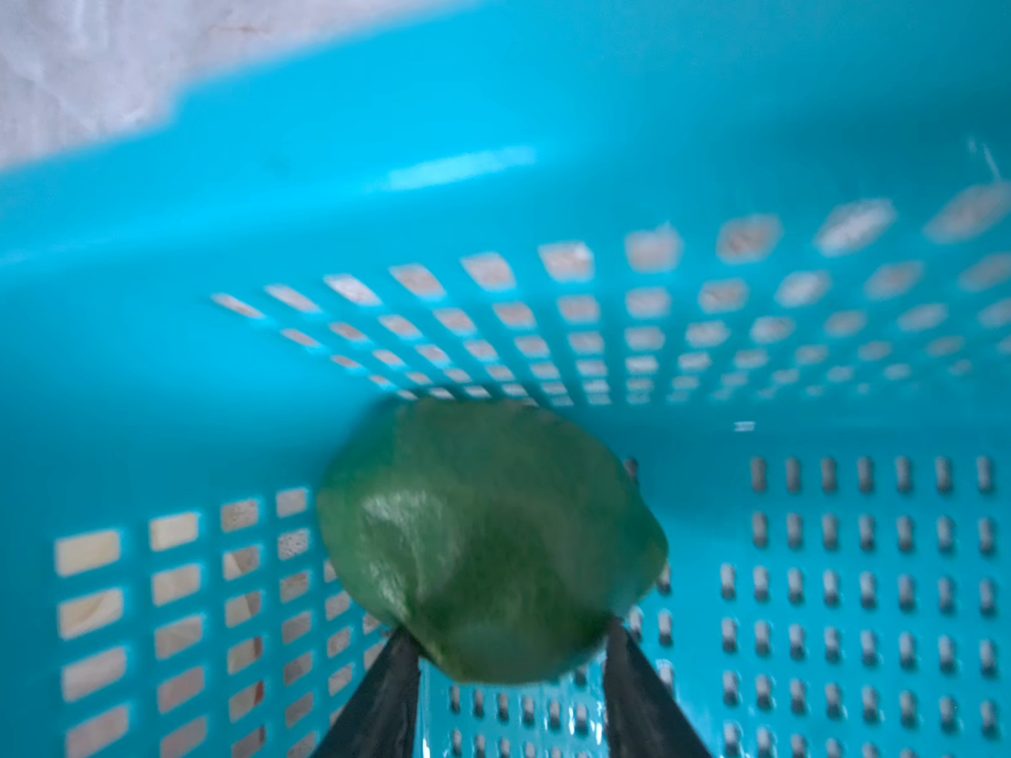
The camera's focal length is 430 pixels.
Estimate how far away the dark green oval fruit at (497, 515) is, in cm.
9.0
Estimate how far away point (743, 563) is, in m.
0.13
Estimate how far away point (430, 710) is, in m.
0.16
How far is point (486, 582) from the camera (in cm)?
8.6
